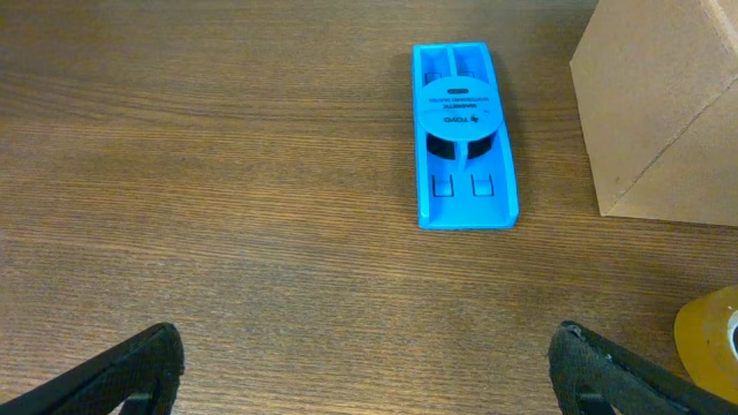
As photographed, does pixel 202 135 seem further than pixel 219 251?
Yes

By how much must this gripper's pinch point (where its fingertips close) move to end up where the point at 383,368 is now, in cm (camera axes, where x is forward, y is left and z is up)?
(8.4, -0.7, -4.3)

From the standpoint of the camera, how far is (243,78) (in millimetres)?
293

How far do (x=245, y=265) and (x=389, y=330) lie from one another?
8.9 centimetres

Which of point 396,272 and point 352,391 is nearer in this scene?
point 352,391

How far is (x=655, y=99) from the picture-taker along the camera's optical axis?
169 mm

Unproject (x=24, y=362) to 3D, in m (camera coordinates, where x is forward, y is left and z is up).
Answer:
(0.191, 0.178, -0.080)

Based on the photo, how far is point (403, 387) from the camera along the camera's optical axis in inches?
6.87

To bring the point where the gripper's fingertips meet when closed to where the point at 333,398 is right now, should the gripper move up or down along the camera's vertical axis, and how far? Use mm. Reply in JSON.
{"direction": "down", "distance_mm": 55}

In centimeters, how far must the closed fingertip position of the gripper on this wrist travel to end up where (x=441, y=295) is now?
10.8

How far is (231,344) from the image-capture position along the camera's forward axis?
190 mm

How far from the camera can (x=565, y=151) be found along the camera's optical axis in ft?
0.778

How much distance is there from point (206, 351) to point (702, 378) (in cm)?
22.8

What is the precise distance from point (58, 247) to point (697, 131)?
1.101ft

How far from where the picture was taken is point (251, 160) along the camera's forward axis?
250mm

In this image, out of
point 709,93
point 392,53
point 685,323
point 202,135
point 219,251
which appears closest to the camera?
point 709,93

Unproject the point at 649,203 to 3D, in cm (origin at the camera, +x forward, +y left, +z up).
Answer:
(19.4, -14.6, 0.3)

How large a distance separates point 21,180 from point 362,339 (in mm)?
260

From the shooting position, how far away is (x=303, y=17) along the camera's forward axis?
330mm

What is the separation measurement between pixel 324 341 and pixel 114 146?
0.688 ft

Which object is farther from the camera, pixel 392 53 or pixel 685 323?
pixel 392 53

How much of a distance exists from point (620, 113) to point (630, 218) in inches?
2.35

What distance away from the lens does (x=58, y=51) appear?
32.8 centimetres

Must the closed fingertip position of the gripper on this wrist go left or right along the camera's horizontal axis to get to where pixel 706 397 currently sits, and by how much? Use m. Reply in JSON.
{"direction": "right", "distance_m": 0.054}

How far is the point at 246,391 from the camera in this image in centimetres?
17.8

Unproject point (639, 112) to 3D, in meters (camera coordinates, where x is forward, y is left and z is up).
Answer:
(0.180, -0.131, 0.047)

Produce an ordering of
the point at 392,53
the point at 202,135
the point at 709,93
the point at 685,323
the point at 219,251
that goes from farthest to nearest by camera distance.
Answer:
the point at 392,53 > the point at 202,135 > the point at 219,251 > the point at 685,323 > the point at 709,93
